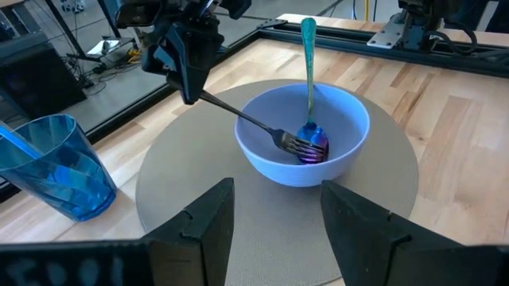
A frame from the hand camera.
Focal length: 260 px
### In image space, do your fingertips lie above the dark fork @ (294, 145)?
No.

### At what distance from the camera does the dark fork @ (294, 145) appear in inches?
12.3 inches or so.

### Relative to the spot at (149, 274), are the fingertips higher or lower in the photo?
The fingertips are higher in the photo.

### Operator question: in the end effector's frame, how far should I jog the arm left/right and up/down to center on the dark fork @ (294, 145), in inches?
To center the dark fork @ (294, 145) on the tool axis, the gripper moves 1.4 inches to the right and 2.0 inches down.

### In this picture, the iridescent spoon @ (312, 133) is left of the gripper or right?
Right for the iridescent spoon @ (312, 133).

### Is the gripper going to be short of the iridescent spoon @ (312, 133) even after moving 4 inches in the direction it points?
yes

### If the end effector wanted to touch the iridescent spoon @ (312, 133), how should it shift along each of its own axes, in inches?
Go 2.4 inches to the right, 1.7 inches down and 8.6 inches forward.

